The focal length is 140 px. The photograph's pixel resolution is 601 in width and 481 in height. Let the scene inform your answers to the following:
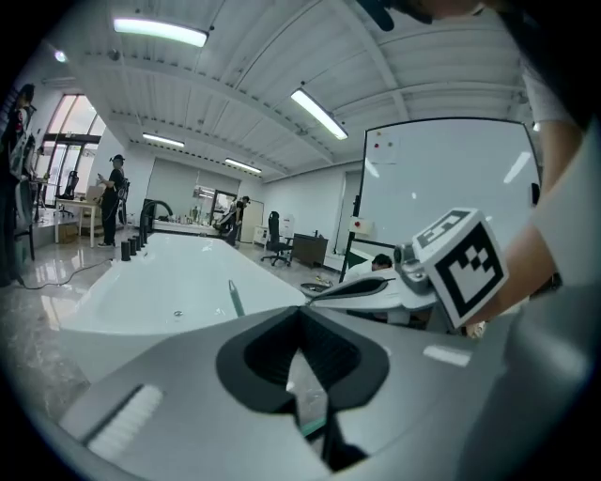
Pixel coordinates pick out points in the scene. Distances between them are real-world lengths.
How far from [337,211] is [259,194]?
3174mm

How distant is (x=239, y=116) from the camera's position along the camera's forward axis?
6.881ft

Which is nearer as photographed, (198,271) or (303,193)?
(198,271)

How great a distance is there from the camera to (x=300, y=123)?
7.217 ft

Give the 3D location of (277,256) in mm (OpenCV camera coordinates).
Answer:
(-449, 326, 2997)

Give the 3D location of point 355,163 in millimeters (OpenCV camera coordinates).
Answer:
(1378, -1865, 3066)

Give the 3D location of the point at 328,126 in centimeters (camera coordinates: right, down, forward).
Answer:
(44.6, -172.4, 177.7)

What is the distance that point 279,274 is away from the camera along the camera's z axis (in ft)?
8.134

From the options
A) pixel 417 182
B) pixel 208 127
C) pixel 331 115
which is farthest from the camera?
pixel 208 127

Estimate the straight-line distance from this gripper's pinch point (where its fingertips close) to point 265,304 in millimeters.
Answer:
361

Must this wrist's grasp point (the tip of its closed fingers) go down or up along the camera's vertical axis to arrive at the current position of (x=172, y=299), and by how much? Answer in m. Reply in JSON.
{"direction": "down", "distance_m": 0.115}

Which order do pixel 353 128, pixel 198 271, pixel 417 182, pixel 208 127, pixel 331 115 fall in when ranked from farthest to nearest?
pixel 208 127
pixel 353 128
pixel 331 115
pixel 417 182
pixel 198 271

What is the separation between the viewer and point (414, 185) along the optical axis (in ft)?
2.111

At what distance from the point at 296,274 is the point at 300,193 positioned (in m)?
2.612

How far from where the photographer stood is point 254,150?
3.452m

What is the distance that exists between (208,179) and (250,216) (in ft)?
6.771

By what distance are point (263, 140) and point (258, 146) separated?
34.0 centimetres

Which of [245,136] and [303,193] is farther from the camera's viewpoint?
[303,193]

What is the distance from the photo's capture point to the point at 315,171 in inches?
152.10

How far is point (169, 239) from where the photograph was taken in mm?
1000

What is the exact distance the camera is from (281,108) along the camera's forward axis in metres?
1.856

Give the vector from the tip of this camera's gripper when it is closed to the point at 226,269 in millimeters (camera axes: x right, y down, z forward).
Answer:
(-377, 93, 569)

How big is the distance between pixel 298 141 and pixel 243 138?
1.339 m

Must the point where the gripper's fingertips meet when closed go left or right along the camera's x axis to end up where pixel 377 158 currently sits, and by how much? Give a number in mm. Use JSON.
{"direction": "right", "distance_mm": 515}

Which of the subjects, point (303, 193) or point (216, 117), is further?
point (303, 193)

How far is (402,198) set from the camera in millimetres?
695

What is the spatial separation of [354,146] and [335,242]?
2.228 meters
